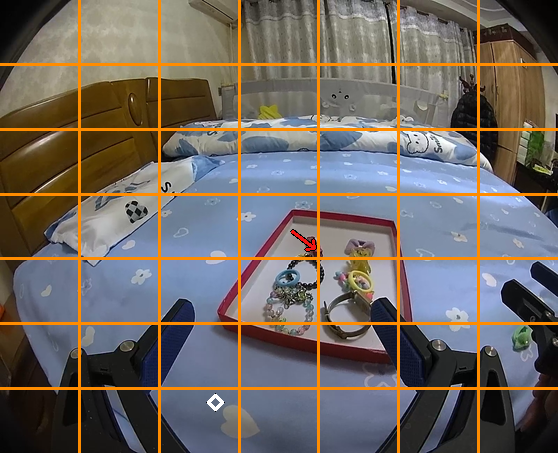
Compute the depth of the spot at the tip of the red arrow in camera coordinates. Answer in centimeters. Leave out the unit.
34.6
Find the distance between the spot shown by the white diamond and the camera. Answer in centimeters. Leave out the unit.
15.5
